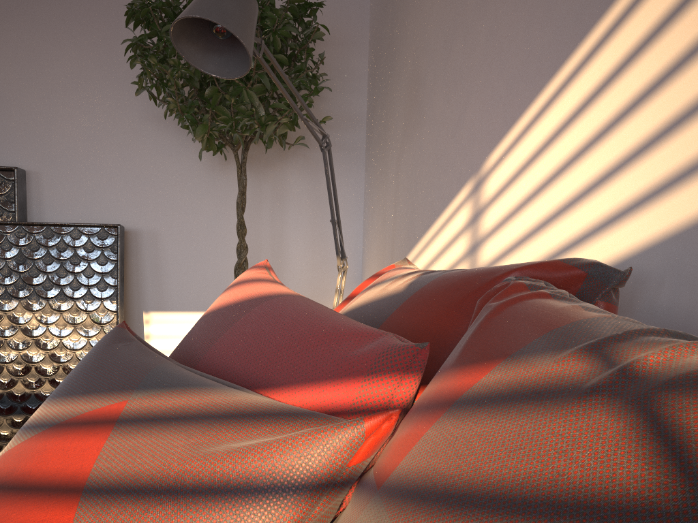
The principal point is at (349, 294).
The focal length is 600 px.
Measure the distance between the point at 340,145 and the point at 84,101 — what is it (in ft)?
3.72

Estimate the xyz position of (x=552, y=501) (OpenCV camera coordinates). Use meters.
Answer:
(0.11, 0.11, 0.33)

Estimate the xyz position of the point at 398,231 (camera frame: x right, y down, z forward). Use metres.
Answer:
(0.18, -0.22, 2.15)

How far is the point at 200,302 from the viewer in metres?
2.81

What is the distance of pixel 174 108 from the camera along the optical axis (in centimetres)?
234

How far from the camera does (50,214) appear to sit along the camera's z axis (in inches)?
105

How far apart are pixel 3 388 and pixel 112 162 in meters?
1.06

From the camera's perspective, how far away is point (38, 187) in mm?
2637

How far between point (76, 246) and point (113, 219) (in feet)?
0.77

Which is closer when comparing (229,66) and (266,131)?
(229,66)

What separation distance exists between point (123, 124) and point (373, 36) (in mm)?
1167

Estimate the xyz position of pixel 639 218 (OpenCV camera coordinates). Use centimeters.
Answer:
(38, -10, 79)

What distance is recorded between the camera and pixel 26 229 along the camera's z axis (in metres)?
2.50

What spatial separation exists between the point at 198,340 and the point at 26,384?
6.24ft

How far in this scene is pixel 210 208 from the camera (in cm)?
276

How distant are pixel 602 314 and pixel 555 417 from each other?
0.63 feet

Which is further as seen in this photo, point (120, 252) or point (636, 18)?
point (120, 252)

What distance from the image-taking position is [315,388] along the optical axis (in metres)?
0.68

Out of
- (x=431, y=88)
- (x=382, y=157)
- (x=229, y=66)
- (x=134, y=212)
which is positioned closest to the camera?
(x=229, y=66)

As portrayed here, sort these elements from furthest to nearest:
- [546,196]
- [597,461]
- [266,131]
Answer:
[266,131] > [546,196] > [597,461]

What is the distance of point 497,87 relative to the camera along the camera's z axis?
1.26m

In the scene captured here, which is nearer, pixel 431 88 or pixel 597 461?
pixel 597 461

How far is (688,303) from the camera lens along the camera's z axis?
702mm
